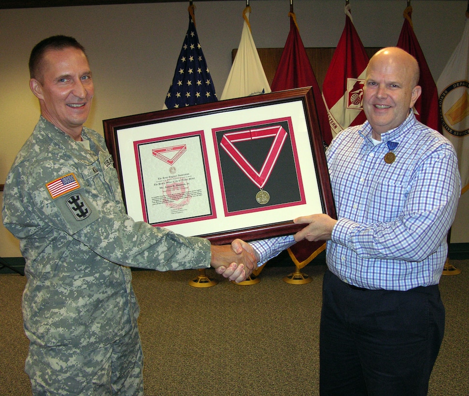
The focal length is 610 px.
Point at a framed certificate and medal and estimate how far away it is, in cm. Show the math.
Location: (224, 167)
Edge pixels: (116, 167), (325, 165)
Span in the image = sqrt((325 - 116)^2 + (167 - 165)^2) = 209 px
Real span: about 62.1 cm
Distance = focal length * real span / span in the image = 610 * 62.1 / 209 = 181.2 cm
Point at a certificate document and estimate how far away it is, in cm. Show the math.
Location: (173, 179)
Edge pixels: (166, 137), (179, 222)
Span in the image = sqrt((179 - 166)^2 + (222 - 137)^2) = 86 px
Real span: about 25.5 cm
Distance = focal length * real span / span in the image = 610 * 25.5 / 86 = 180.9 cm
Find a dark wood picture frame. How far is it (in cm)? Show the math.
Location: (222, 110)
Edge pixels: (105, 137), (327, 174)
Span in the image = sqrt((327 - 105)^2 + (174 - 137)^2) = 225 px
Real span: about 67.1 cm
Distance = focal length * real span / span in the image = 610 * 67.1 / 225 = 181.9 cm
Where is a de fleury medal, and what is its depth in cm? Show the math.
Location: (246, 163)
Edge pixels: (251, 130), (264, 204)
Span in the image = sqrt((264 - 251)^2 + (204 - 130)^2) = 75 px
Real span: about 22.5 cm
Distance = focal length * real span / span in the image = 610 * 22.5 / 75 = 183.0 cm
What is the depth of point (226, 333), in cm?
307.5
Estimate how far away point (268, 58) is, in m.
4.247
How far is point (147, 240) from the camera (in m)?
1.677
